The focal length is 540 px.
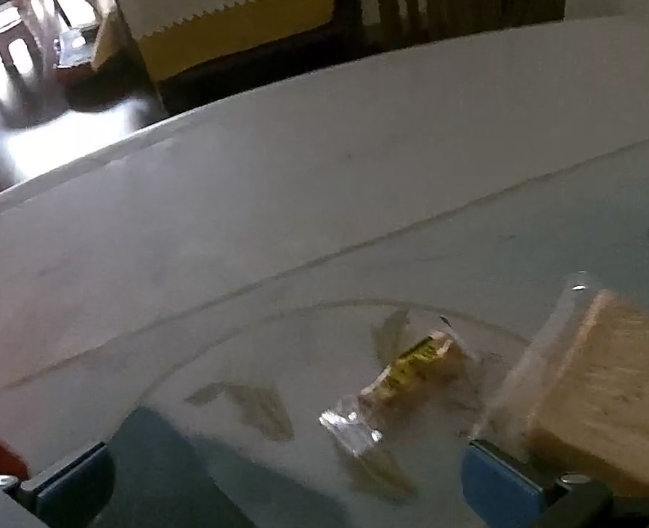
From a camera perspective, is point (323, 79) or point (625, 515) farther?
point (323, 79)

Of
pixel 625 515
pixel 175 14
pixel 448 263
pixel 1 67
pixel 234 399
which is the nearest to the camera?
pixel 625 515

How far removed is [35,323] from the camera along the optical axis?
0.893 feet

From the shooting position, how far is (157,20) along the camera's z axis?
1515mm

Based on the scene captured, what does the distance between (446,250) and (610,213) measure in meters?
0.11

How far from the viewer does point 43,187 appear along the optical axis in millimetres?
358

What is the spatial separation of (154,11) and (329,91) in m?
1.38

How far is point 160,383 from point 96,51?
5.589ft

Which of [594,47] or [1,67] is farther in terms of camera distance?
[1,67]

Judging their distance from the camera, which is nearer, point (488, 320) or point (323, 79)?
point (488, 320)

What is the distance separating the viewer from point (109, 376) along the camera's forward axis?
24.4 cm

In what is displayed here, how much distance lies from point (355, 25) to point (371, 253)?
1.78 meters

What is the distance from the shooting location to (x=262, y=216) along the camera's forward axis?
12.05 inches

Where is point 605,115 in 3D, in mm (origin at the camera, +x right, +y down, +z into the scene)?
(203, -111, 348)

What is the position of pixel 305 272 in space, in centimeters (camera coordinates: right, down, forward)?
(-0.9, 0.4, 27.4)

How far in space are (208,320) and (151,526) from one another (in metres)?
0.10

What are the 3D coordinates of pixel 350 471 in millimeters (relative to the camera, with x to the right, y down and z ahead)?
(11, 81, 203)

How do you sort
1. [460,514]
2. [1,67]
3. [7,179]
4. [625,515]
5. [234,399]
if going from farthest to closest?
[1,67], [7,179], [234,399], [460,514], [625,515]

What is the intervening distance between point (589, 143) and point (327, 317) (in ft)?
0.72

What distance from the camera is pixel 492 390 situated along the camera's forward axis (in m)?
0.22

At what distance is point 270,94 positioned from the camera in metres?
0.40

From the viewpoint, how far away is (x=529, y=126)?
34.3cm

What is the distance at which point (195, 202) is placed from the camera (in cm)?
32.0
